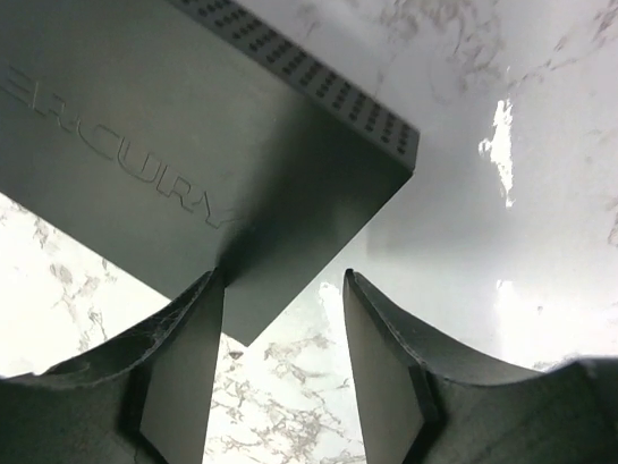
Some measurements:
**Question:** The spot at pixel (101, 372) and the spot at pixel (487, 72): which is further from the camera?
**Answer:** Looks like the spot at pixel (487, 72).

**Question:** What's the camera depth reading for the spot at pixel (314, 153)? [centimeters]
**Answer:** Estimated at 11.4 cm.

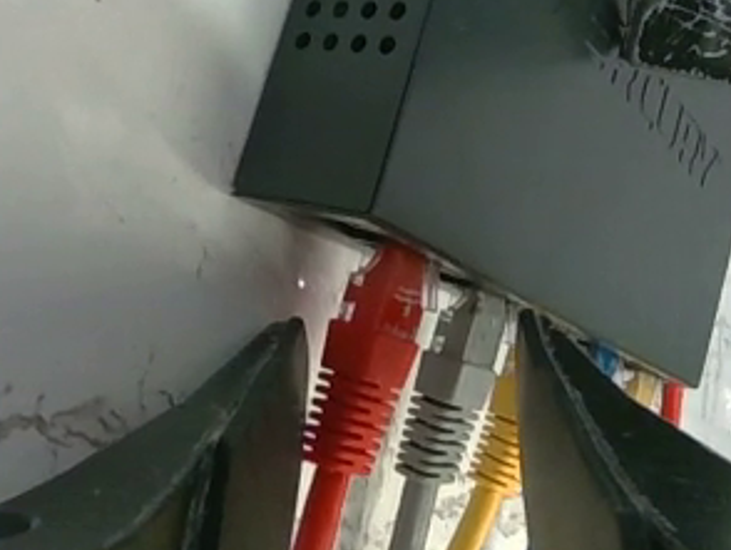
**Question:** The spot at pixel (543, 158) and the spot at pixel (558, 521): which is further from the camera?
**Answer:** Looks like the spot at pixel (543, 158).

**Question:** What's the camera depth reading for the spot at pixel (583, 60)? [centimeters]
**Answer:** Estimated at 16.6 cm.

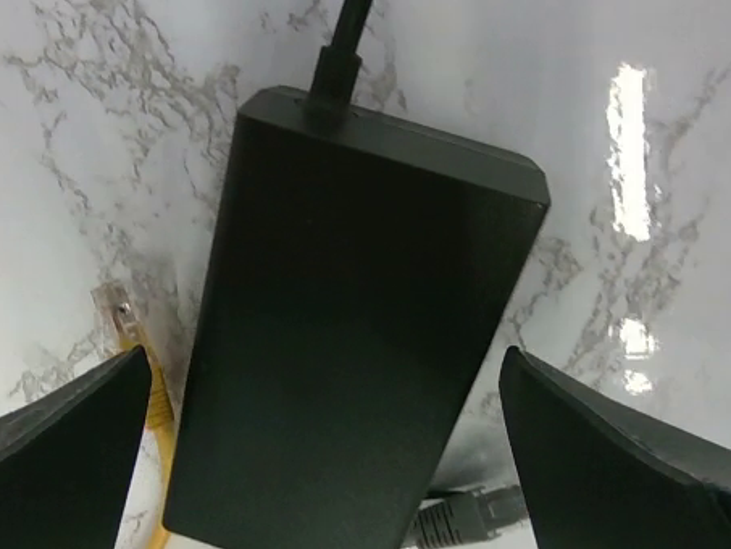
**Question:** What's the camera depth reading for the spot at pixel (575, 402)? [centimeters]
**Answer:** Estimated at 11.0 cm.

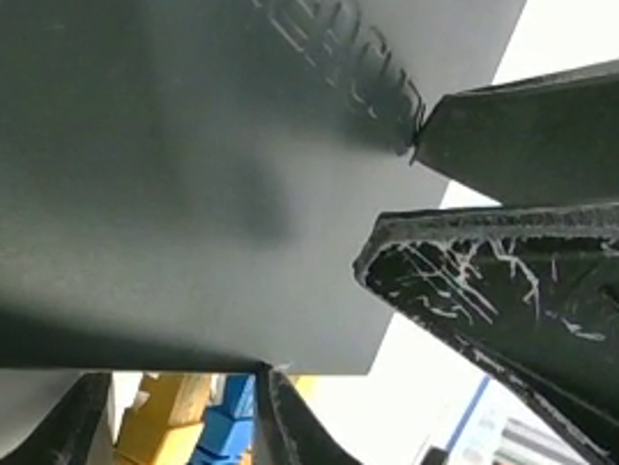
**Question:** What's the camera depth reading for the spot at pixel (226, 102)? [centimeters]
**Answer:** Estimated at 10.3 cm.

